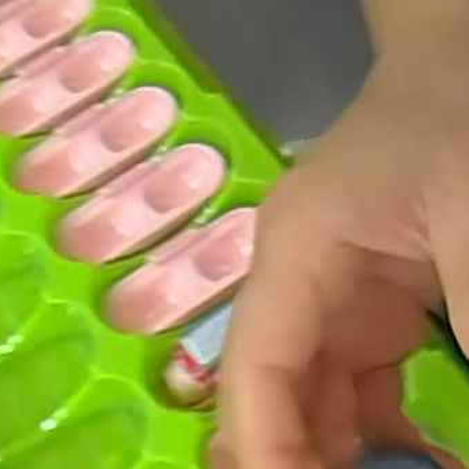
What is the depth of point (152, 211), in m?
0.339
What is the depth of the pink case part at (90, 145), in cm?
35.6
